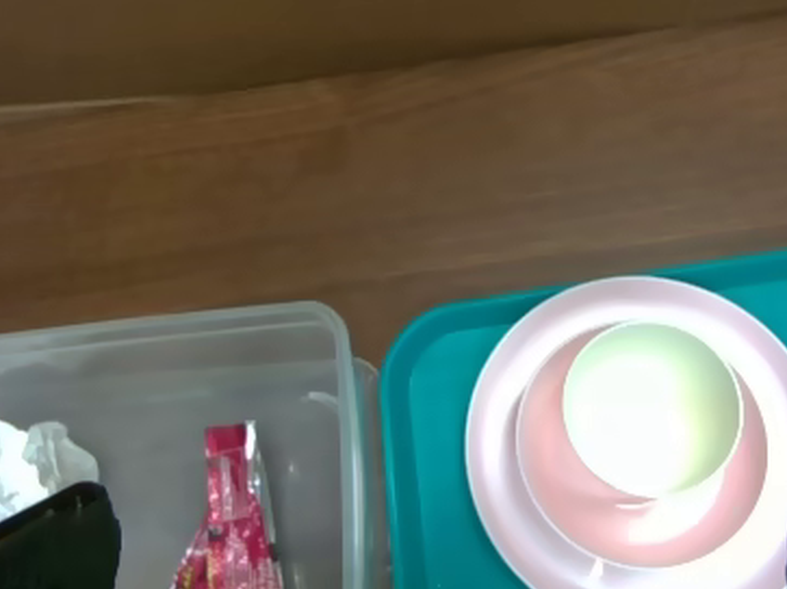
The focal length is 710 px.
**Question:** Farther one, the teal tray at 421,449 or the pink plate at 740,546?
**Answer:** The teal tray.

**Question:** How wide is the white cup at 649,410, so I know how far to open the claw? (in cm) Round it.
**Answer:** 7 centimetres, roughly.

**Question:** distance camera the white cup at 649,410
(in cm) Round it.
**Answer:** I'd say 30 centimetres.

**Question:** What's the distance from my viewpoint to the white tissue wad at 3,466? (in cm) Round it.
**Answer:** 36 centimetres from the camera.

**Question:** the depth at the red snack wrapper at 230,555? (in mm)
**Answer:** Around 365 millimetres.

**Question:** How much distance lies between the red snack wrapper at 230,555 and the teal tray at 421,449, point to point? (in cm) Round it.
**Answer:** Straight line: 11 centimetres.

